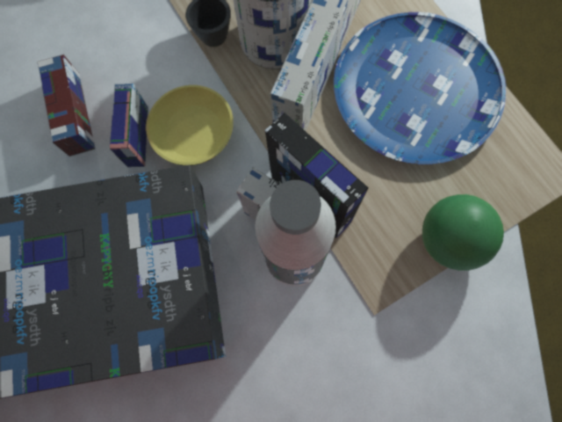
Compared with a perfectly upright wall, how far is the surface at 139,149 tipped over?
0°

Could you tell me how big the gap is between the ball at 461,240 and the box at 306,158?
6 cm

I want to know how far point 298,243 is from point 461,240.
16 cm

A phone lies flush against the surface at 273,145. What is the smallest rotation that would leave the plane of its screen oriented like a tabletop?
90°

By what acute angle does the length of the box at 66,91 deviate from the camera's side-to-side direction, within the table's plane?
73°

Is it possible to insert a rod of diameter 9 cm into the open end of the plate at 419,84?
Yep

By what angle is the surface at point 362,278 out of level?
0°

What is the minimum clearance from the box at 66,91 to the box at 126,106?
3 cm

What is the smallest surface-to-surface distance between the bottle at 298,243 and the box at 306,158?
1 cm

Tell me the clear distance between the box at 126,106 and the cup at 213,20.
8 cm

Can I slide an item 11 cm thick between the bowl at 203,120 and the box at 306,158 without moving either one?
Nope

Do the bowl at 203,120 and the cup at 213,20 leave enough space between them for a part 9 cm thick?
Nope

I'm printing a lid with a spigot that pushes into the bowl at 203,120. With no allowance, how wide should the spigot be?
8 cm

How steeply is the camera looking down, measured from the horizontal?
75°

